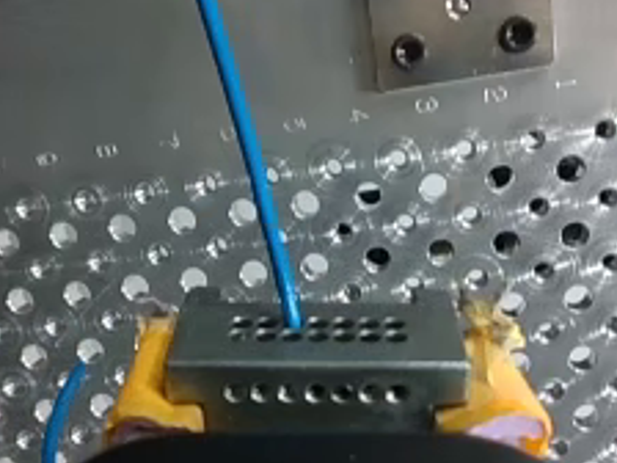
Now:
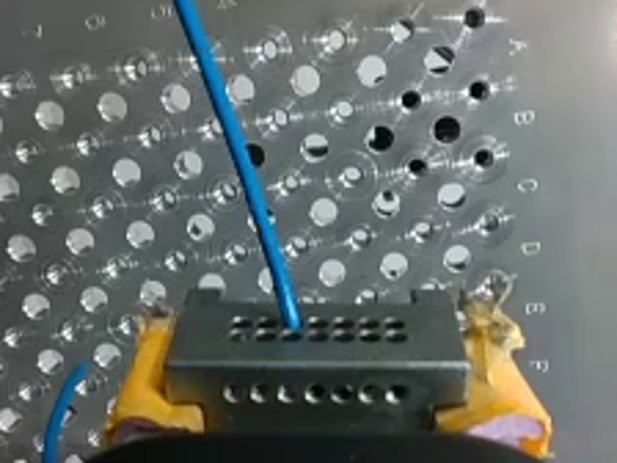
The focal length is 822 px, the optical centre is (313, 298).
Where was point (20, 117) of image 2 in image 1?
[153, 221]
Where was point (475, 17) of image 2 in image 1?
[606, 129]
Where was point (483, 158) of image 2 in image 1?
[611, 262]
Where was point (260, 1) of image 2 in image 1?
[391, 114]
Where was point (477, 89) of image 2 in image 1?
[607, 196]
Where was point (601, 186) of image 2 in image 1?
out of view
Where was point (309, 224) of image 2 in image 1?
hidden
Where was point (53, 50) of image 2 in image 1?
[184, 158]
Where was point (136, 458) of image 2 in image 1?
on the gripper
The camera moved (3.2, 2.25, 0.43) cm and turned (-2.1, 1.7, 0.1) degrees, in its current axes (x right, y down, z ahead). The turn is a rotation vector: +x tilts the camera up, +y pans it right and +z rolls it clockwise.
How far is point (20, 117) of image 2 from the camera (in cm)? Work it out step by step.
Same point in image 1: (153, 221)
Lens distortion: small
Without the rotation = (153, 221) rotated by (2.1, -1.7, -0.1) degrees = (127, 190)
Shift in x = 127 - 20 = 107 px
Pixels from centre = 127 - 313 = -186 px
Depth = (focal length * move right - pixels from centre * move ahead) / shift = (822 * 3.2 - (-186) * 0.43) / 107 = (2630.4 - (-79.98)) / 107 = 2710.38 / 107 = 25.3 cm
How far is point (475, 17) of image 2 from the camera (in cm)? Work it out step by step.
Same point in image 1: (606, 129)
Lens distortion: small
Without the rotation = (606, 129) rotated by (2.1, -1.7, -0.1) degrees = (581, 99)
Shift in x = 581 - 475 = 106 px
Pixels from centre = 581 - 313 = 268 px
Depth = (focal length * move right - pixels from centre * move ahead) / shift = (822 * 3.2 - 268 * 0.43) / 106 = (2630.4 - 115.24) / 106 = 2515.16 / 106 = 23.7 cm
